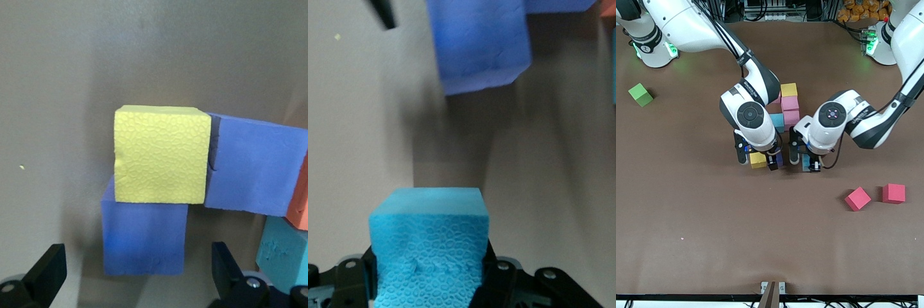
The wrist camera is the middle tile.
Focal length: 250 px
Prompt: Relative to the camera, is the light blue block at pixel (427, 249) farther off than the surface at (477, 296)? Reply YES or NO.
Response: YES

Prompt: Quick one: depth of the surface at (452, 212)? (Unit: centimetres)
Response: Approx. 12.0 centimetres

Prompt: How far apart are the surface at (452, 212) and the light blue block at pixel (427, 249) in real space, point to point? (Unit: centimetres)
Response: Approx. 2.1 centimetres

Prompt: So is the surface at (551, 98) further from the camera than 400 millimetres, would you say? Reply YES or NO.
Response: NO

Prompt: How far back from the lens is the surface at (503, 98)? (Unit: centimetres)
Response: Approx. 21.3 centimetres

